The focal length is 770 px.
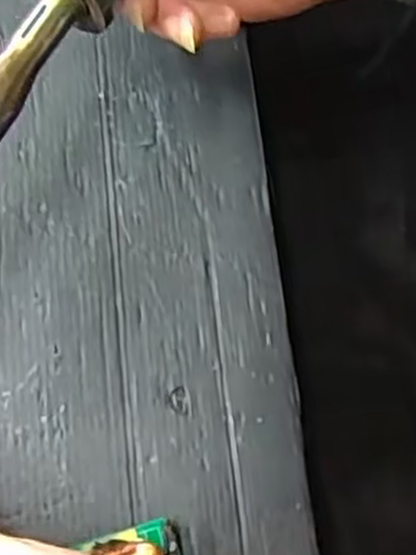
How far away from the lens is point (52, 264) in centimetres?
31.2

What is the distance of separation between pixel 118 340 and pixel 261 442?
0.222 ft

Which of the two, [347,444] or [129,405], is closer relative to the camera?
[129,405]

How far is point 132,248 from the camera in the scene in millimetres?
317

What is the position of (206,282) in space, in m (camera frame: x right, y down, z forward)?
(-0.001, 0.002, 0.317)

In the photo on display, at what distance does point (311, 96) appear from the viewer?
46.4cm

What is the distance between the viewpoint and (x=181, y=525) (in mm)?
296

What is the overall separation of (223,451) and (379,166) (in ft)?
0.77

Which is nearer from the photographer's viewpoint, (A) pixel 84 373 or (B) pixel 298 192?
(A) pixel 84 373

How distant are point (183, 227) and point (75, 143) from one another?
0.193 ft

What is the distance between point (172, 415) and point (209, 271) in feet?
0.19

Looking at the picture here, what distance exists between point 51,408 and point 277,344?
92 millimetres

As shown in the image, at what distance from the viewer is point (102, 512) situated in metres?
0.29

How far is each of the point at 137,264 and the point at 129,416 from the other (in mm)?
60

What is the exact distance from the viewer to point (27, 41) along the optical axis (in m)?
0.25

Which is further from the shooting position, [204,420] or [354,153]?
[354,153]

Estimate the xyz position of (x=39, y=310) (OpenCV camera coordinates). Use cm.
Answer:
(-6.7, 1.3, 30.8)

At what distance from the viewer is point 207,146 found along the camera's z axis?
1.073 feet

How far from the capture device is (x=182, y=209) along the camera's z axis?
322 millimetres

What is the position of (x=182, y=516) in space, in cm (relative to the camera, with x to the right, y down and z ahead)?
(-1.0, 8.9, 29.7)

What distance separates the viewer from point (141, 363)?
30.8cm
